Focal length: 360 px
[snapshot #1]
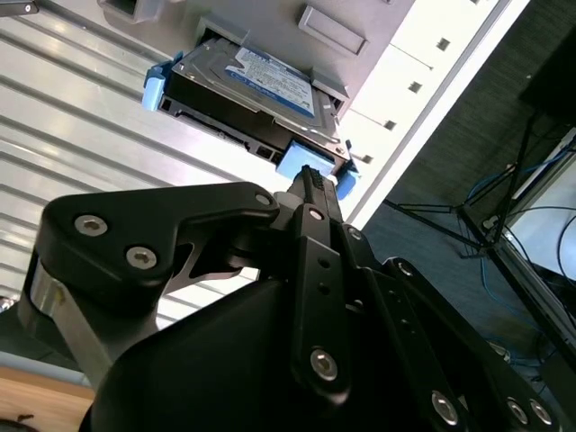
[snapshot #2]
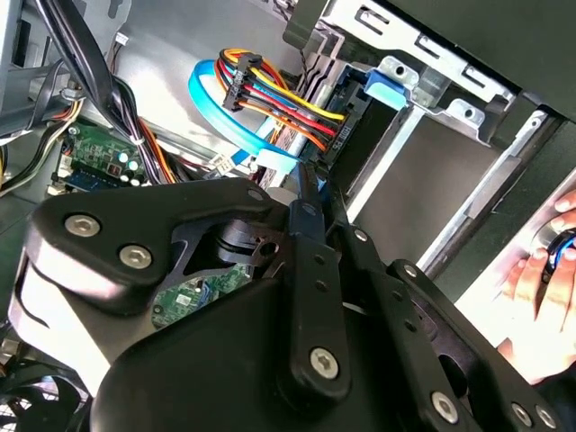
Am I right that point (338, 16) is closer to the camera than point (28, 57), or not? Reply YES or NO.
YES
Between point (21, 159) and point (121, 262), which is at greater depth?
point (21, 159)
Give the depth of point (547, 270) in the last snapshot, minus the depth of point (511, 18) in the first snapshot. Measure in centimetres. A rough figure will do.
6
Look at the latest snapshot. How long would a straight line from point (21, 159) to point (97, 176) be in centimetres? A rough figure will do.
7
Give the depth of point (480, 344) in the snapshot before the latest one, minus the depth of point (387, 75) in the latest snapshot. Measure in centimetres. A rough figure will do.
-5
